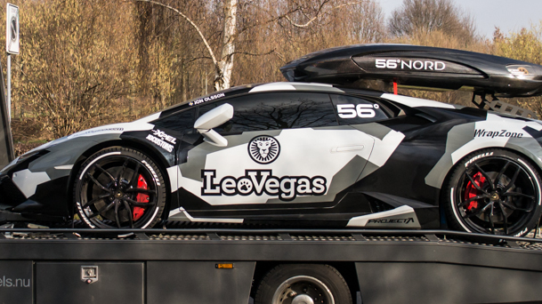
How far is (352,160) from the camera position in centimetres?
595

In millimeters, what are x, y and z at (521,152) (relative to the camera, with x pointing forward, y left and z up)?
(6080, -1918, 1)

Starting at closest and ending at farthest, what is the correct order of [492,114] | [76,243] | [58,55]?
[76,243] → [492,114] → [58,55]

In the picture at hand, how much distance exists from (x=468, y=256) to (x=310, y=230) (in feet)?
3.67

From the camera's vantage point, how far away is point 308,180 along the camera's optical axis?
5.89m

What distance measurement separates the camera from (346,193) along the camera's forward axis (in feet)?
19.5

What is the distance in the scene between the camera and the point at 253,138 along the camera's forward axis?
19.3 feet

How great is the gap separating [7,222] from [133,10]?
9247 mm

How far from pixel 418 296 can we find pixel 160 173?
211 cm

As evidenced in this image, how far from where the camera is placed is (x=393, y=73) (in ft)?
21.1

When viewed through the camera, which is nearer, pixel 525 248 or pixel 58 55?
pixel 525 248

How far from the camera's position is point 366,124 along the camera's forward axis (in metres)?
6.10

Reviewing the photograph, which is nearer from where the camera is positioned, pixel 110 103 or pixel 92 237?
pixel 92 237

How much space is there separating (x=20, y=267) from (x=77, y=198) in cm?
82

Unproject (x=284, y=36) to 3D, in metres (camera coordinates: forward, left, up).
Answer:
(14.37, -0.24, 2.23)

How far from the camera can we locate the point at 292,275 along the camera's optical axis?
5.46 metres

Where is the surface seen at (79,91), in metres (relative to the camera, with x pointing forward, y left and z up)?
(16.48, 4.37, 1.40)

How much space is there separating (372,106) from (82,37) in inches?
468

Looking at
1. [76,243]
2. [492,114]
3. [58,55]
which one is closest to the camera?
[76,243]

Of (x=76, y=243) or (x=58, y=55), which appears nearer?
(x=76, y=243)

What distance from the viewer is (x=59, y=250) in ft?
16.8

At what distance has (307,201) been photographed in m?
5.89

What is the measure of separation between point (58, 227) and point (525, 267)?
3.46m
